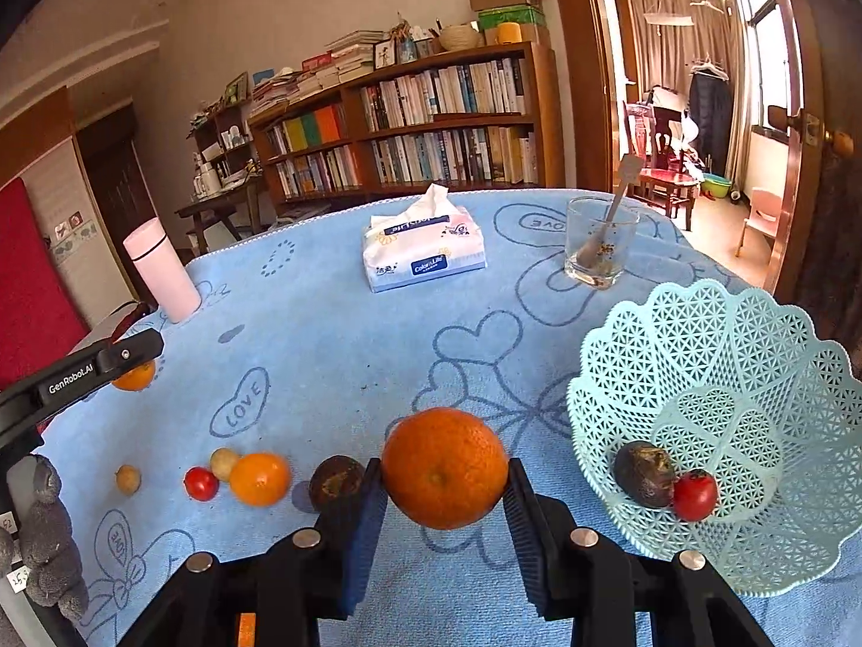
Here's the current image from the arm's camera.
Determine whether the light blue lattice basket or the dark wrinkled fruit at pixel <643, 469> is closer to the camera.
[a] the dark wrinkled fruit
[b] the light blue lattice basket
a
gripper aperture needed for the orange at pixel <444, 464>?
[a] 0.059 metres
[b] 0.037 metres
b
